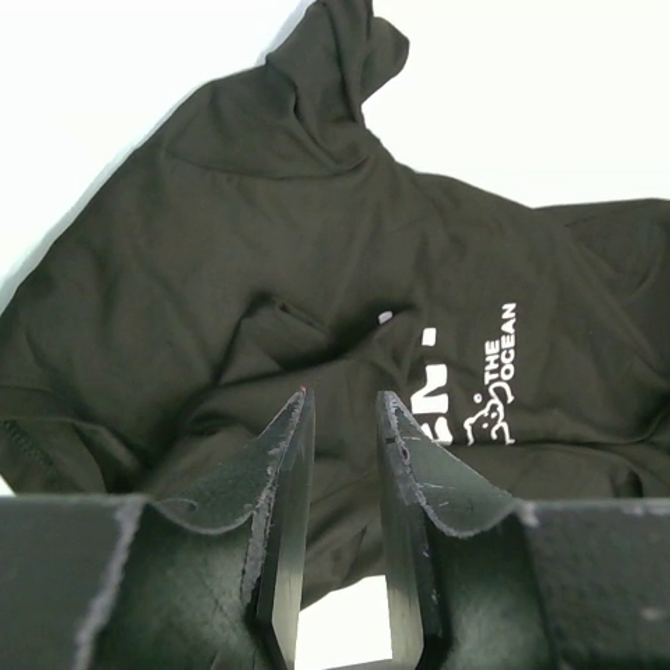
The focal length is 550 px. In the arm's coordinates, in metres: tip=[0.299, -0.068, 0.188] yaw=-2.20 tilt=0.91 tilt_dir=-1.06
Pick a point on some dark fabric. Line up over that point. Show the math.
Dark fabric: pixel (225, 278)
Where the gripper would land: (196, 350)
Offset right in the picture ≈ 0.018 m
Offset up in the picture ≈ 0.040 m
Picture right, in the arm's axes = (cos(yaw), sin(yaw)) = (cos(-2.20), sin(-2.20)) = (-0.589, -0.808)
Picture up, in the arm's axes = (-sin(yaw), cos(yaw)) = (0.808, -0.589)
Move = offset right * picture right + offset up * picture up = 0.018 * (-0.589, -0.808) + 0.040 * (0.808, -0.589) = (0.022, -0.038) m
Goal = tip + move = (0.299, -0.068) + (0.022, -0.038) = (0.321, -0.106) m
Length of the move = sqrt(0.022^2 + (-0.038)^2) = 0.044 m
Already lined up (within 0.02 m)? 0.044 >= 0.02, so no
